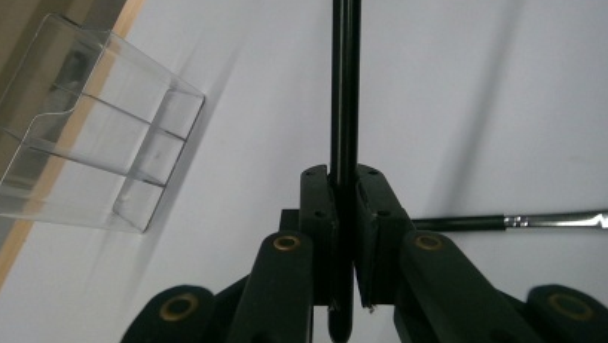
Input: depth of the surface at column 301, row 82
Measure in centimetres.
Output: 23.1 cm
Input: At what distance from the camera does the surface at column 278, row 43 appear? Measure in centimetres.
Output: 25.3 cm
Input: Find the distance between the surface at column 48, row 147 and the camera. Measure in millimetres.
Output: 191 mm
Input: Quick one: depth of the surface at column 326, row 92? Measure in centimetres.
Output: 21.7 cm
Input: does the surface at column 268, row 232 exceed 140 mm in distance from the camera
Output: yes
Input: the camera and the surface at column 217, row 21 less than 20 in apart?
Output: yes
